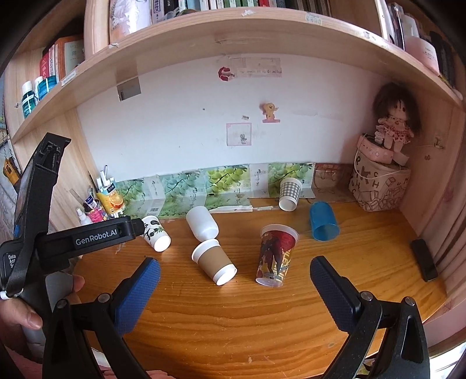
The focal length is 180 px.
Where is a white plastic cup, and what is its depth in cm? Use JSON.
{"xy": [204, 228], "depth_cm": 43.1}
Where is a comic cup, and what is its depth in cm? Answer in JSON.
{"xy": [279, 238], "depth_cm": 35.1}
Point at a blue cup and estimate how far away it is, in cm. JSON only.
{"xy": [324, 212], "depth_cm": 42.0}
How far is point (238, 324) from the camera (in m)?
0.290
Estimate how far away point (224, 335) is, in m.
0.273
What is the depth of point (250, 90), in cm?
40.3
